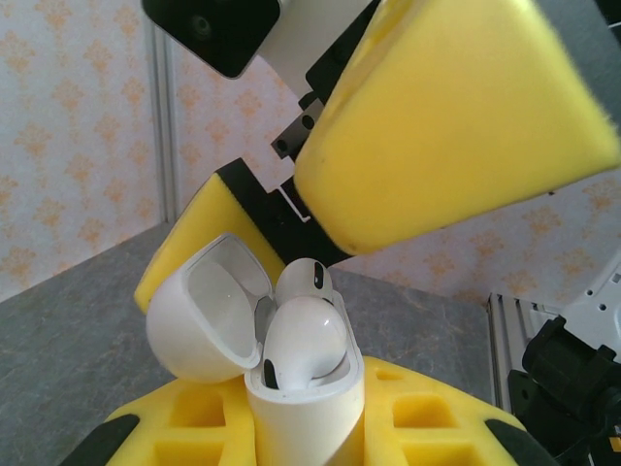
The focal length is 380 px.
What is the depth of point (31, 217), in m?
0.62
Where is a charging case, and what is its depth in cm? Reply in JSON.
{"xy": [210, 313], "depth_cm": 6.2}
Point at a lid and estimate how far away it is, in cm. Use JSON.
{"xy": [201, 330], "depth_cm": 5.5}
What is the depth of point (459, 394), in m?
0.07
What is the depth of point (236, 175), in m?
0.16
